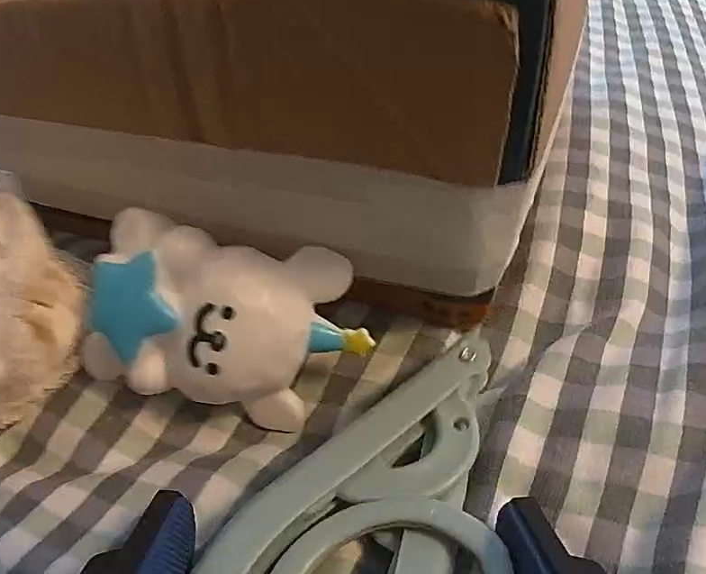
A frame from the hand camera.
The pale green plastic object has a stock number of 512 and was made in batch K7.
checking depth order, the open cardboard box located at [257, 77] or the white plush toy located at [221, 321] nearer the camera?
The open cardboard box.
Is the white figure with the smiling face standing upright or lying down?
It is lying down.
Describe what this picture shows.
A white bear-like figure with a blue star lies on checked fabric beside a brown and white box, with a pale green jointed plastic object in front and something fluffy and beige at the left edge.
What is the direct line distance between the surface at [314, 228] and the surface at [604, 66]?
Around 22.7cm.
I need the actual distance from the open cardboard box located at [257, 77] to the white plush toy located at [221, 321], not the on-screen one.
Around 6.0cm.
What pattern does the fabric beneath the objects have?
A checked gingham pattern
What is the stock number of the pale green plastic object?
512
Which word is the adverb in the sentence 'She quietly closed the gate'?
The adverb is 'quietly'.
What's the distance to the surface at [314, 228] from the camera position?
Around 14.8cm.
